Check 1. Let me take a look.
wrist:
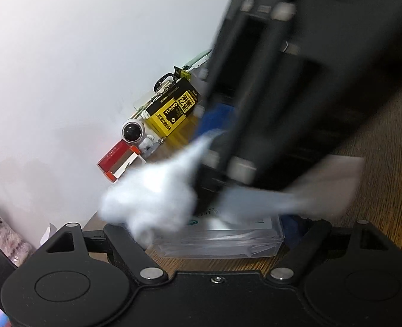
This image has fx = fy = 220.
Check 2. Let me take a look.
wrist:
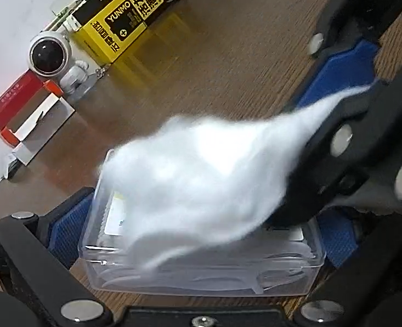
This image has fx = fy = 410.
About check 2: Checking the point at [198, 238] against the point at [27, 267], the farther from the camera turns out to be the point at [198, 238].
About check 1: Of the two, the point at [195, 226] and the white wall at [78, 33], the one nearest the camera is the point at [195, 226].
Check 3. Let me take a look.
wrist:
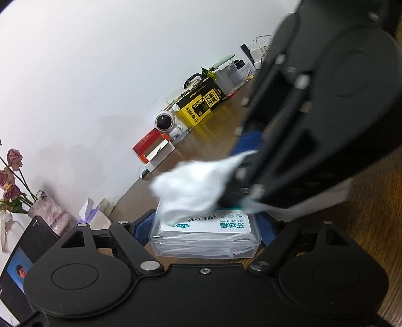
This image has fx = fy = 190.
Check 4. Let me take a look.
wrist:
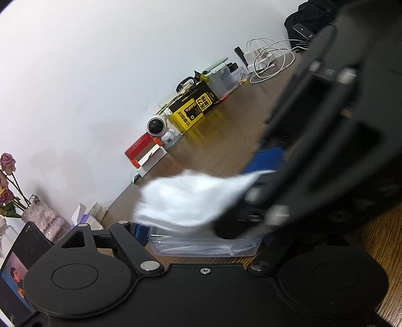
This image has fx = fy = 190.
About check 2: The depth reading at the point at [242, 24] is 15.4 inches.
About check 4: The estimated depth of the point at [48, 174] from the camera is 20.9 inches.
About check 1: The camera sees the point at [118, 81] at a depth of 27.5 inches.
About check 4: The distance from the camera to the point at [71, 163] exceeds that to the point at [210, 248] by 17.8 inches.
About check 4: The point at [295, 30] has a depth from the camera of 20.4 inches.
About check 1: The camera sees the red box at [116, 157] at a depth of 23.6 inches.
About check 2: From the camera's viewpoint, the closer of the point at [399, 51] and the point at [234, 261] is the point at [234, 261].
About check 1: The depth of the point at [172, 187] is 4.1 inches.
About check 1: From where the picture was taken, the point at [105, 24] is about 25.5 inches away.
